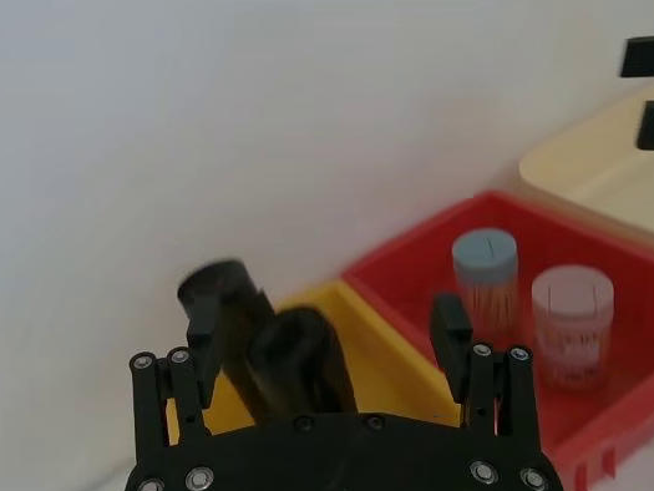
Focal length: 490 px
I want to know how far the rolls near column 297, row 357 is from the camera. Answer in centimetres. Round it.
24cm

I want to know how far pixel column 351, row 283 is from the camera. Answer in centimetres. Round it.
43cm

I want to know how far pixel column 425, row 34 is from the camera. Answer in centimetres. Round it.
42cm

